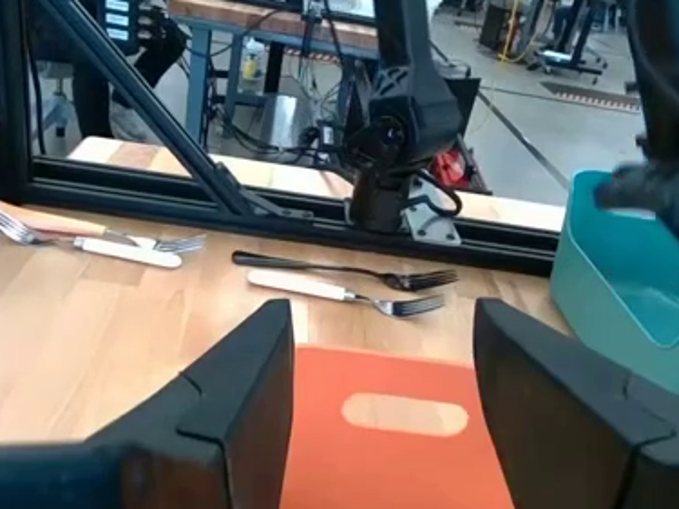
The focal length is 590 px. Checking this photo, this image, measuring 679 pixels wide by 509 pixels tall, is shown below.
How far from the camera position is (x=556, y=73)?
5.046m

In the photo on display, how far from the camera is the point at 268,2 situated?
1.724m

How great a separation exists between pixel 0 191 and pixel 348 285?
32.9cm

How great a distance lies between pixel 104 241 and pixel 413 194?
0.978 feet

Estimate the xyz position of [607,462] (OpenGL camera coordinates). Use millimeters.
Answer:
(29, -23, -66)

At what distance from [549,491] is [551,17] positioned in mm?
5624

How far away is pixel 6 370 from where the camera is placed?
1.212ft

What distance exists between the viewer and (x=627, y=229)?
0.584 meters

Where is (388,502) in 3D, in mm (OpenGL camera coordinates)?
(24, -124, -301)

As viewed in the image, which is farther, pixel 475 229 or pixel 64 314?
pixel 475 229

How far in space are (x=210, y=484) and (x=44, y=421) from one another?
13.28 inches

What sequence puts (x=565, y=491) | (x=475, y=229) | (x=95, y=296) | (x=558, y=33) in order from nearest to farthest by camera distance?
1. (x=565, y=491)
2. (x=95, y=296)
3. (x=475, y=229)
4. (x=558, y=33)

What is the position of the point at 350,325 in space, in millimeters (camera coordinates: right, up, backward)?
(8, -56, -480)

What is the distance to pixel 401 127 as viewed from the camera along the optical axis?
0.519m

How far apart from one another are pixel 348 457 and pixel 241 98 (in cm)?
280.4

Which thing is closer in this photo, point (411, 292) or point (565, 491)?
point (565, 491)

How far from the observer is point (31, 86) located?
51.1 cm

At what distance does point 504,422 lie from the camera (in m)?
0.093

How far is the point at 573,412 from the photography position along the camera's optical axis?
0.072m

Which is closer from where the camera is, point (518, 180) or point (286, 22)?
point (286, 22)

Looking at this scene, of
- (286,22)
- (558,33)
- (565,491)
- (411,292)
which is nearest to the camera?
(565,491)

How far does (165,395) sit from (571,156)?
11.799 feet

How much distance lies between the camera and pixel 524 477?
0.087m
